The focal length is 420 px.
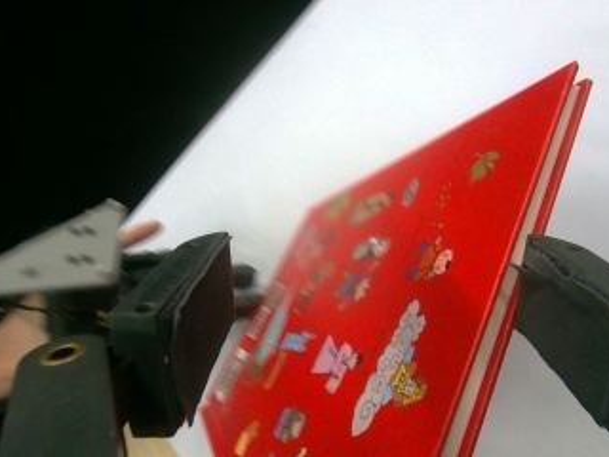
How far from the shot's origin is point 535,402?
205 millimetres

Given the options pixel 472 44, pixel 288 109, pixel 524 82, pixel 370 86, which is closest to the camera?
pixel 524 82

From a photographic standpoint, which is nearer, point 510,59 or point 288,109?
point 510,59

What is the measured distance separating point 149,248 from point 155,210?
5.1cm

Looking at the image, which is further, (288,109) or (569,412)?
(288,109)

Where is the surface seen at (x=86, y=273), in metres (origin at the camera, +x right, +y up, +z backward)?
(-0.123, -0.025, -0.244)

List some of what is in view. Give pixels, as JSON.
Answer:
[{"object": "red picture book", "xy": [391, 286]}]

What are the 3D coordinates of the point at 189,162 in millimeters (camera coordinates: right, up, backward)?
(-130, 75, -483)

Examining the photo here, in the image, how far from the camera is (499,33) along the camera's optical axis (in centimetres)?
35.1

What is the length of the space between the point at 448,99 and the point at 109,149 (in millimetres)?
824

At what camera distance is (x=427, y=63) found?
37.6 cm

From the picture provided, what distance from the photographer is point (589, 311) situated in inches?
2.74

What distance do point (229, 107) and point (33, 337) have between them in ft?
1.09

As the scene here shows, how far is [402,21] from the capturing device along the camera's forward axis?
42.8cm

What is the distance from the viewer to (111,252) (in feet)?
0.81

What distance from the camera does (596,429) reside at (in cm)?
18.7

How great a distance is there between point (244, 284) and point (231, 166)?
15.7 cm

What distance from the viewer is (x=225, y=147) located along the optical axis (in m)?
0.47
